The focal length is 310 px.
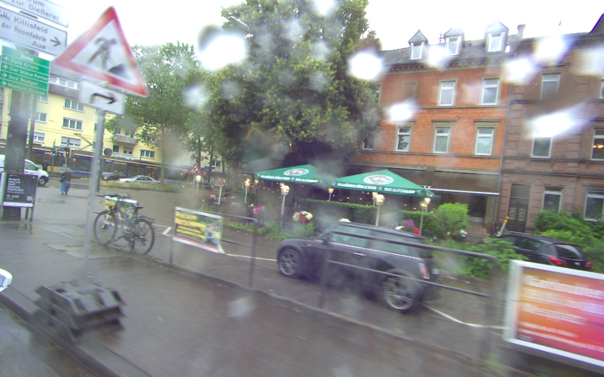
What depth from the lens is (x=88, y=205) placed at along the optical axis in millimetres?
7417

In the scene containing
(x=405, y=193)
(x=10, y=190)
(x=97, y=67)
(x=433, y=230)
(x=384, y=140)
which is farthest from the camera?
(x=384, y=140)

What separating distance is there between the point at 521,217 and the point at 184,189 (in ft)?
111

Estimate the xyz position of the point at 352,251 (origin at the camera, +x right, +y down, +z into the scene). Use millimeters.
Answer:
(965, 1046, 6127)

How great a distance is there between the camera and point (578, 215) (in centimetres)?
1931

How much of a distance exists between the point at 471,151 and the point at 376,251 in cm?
1986

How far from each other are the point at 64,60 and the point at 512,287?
10887 mm

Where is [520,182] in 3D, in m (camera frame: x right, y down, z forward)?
(14.42, -0.93, 20.66)

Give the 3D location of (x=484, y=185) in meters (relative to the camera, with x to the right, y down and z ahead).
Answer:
(11.82, -0.74, 20.28)

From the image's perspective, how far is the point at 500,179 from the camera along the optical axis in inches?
837

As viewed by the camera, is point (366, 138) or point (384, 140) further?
point (384, 140)

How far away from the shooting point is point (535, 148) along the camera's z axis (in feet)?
68.8

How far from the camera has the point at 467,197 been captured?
73.2 feet

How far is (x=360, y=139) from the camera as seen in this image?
2371 centimetres

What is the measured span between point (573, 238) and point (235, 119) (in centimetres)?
1830

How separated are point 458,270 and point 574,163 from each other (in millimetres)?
16001

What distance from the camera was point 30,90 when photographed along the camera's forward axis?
8.38 meters

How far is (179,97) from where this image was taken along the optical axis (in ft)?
10.8

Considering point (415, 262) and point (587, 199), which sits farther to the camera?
point (587, 199)

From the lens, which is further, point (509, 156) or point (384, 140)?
point (384, 140)

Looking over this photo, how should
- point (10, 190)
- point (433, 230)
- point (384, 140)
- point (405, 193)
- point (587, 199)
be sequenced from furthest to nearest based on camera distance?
1. point (384, 140)
2. point (587, 199)
3. point (433, 230)
4. point (405, 193)
5. point (10, 190)

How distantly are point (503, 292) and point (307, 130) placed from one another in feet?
38.7

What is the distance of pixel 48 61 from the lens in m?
2.55
